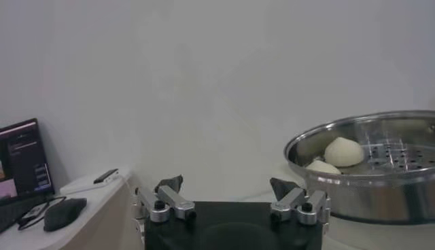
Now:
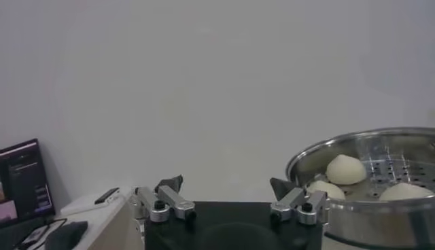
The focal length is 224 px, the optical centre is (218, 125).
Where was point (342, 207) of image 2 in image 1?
[339, 182]
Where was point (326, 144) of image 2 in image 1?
[326, 127]
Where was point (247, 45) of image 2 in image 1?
[249, 28]
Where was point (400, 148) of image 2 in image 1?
[399, 132]
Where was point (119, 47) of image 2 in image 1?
[120, 27]
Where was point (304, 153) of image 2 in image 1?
[304, 135]
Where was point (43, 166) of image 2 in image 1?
[42, 145]
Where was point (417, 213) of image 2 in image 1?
[413, 187]
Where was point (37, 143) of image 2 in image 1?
[36, 123]
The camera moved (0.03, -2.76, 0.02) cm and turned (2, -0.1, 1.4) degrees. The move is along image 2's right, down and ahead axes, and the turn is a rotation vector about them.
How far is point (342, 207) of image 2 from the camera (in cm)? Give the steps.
Same point in image 1: (339, 182)
Lens distortion: small
With the camera's turn undone = (339, 182) rotated by (-2, 0.1, -1.4) degrees = (342, 187)
Parallax in y = 187 - 207 = -20 px
Pixels from centre = 187 - 125 = 62 px
Depth = (focal length * move down - pixels from centre * move ahead) / parallax = (224 * (-2.76) - 62 * 0.02) / (-20) = (-618.24 - 1.24) / (-20) = -619.48 / (-20) = 31.0 cm
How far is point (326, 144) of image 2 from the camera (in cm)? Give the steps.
Same point in image 1: (326, 127)
Lens distortion: small
With the camera's turn undone = (326, 127) rotated by (-2, 0.1, -1.4) degrees = (327, 132)
Parallax in y = 132 - 144 = -12 px
Pixels from centre = 132 - 125 = 7 px
Depth = (focal length * move down - pixels from centre * move ahead) / parallax = (224 * (-2.76) - 7 * 0.02) / (-12) = (-618.24 - 0.14) / (-12) = -618.38 / (-12) = 51.5 cm
